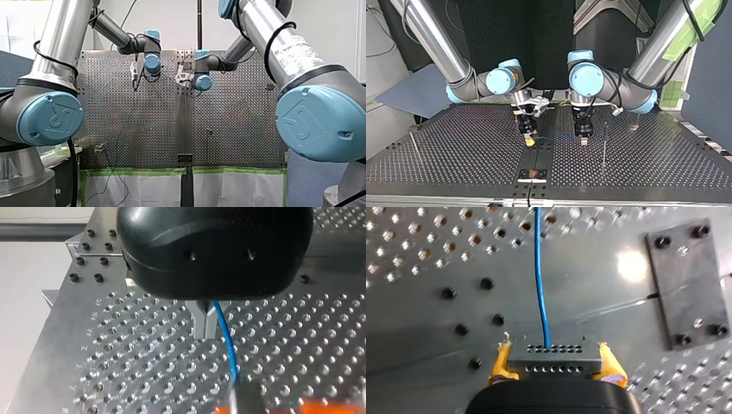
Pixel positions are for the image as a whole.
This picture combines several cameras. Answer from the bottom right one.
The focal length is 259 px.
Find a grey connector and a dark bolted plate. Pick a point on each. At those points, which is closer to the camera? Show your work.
Grey connector: at (553, 360), depth ≈ 10.8 cm
Dark bolted plate: at (687, 284), depth ≈ 20.7 cm
Comparison: 10.8 < 20.7
Closer to the camera: grey connector
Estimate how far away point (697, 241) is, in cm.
20.1
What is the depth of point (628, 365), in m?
0.220
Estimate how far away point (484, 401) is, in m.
0.079
